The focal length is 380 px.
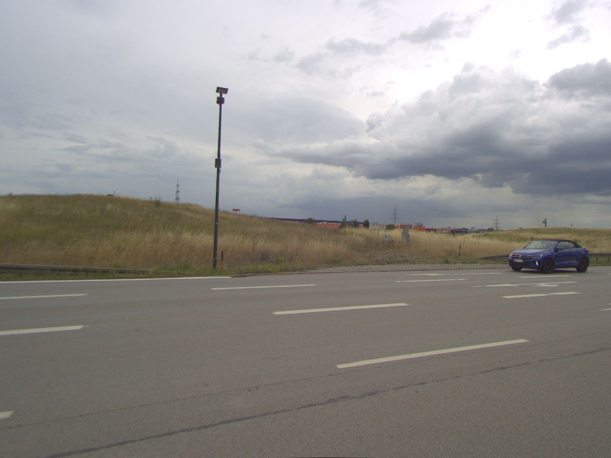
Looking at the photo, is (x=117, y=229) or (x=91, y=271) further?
(x=117, y=229)

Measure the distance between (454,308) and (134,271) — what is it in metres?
10.7

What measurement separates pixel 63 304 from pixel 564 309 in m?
10.0

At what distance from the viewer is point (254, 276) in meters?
12.9

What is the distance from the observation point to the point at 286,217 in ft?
149

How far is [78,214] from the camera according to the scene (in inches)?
1079

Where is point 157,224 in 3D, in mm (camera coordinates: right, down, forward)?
(-9952, -307, 26225)

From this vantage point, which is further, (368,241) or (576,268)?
(368,241)

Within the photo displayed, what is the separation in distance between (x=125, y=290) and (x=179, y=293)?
4.80 feet

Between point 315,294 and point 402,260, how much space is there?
1236 cm

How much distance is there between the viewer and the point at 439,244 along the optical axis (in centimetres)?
2634

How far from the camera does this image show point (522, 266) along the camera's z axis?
17.9 metres

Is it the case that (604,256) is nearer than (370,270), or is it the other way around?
(370,270)

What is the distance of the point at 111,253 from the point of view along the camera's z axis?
54.2 feet

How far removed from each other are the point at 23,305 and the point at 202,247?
11.3 m

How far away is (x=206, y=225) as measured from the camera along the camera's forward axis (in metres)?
27.1

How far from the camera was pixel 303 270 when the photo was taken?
15.0 m

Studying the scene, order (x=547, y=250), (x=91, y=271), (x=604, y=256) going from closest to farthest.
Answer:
1. (x=91, y=271)
2. (x=547, y=250)
3. (x=604, y=256)

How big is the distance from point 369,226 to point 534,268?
22.0 meters

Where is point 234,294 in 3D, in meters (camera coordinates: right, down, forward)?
(-1.63, 1.46, 8.80)

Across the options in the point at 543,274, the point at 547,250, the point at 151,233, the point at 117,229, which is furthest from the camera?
the point at 117,229

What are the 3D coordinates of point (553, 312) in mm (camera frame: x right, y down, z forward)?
(4864, 1575, 7034)

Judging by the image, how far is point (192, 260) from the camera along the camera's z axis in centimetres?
1700
